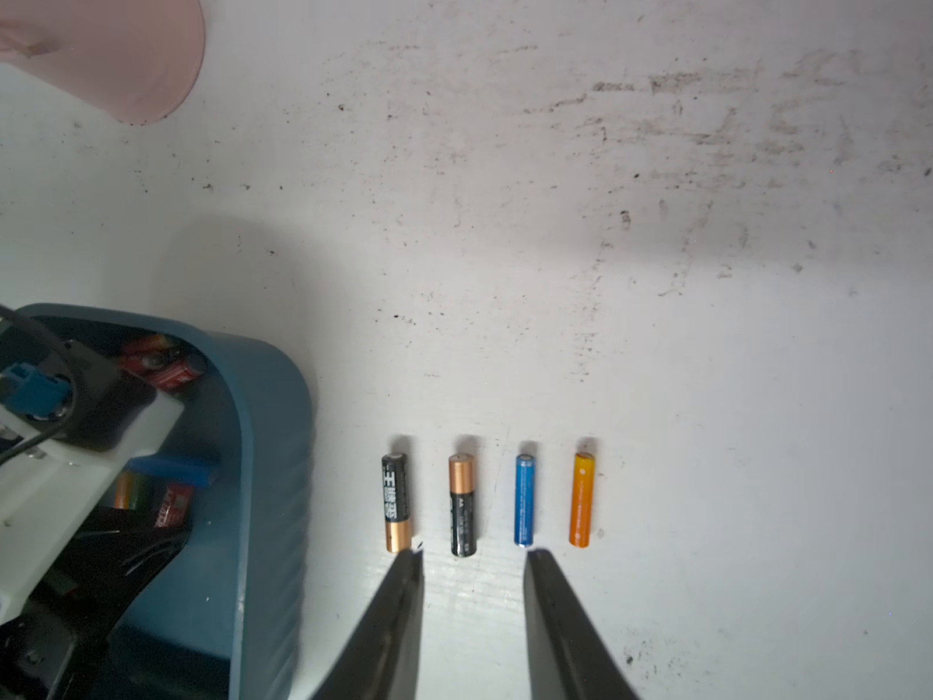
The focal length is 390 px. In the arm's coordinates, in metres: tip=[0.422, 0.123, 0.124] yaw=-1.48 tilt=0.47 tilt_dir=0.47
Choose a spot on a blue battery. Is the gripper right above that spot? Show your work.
Blue battery: pixel (527, 465)
Spot straight below the gripper: (506, 443)
Offset right in the image ≈ 0.010 m
Offset up in the image ≈ -0.008 m
Image right, in the arm's axes = (cos(yaw), sin(yaw)) = (cos(-1.48), sin(-1.48)) = (0.091, -0.996)
Image up, in the arm's axes = (-sin(yaw), cos(yaw)) = (0.996, 0.091)
Move = offset right × image right + offset up × image up = 0.010 × (0.091, -0.996) + (-0.008) × (0.996, 0.091) = (-0.007, -0.011) m
New position = tip + move = (0.422, 0.123) + (-0.007, -0.011) = (0.415, 0.112) m
Length of the move = √((-0.007)² + (-0.011)²) = 0.013 m
Lined up (within 0.02 m)? 0.013 < 0.02, so yes
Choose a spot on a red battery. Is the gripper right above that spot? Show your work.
Red battery: pixel (177, 499)
Spot straight below the gripper: (506, 443)
Offset right in the image ≈ -0.202 m
Offset up in the image ≈ -0.042 m
Image right, in the arm's axes = (cos(yaw), sin(yaw)) = (cos(-1.48), sin(-1.48)) = (0.091, -0.996)
Image up, in the arm's axes = (-sin(yaw), cos(yaw)) = (0.996, 0.091)
Move = offset right × image right + offset up × image up = -0.202 × (0.091, -0.996) + (-0.042) × (0.996, 0.091) = (-0.060, 0.197) m
New position = tip + move = (0.422, 0.123) + (-0.060, 0.197) = (0.362, 0.320) m
Length of the move = √((-0.060)² + 0.197²) = 0.206 m
Lined up (within 0.02 m)? 0.206 ≥ 0.02, so no
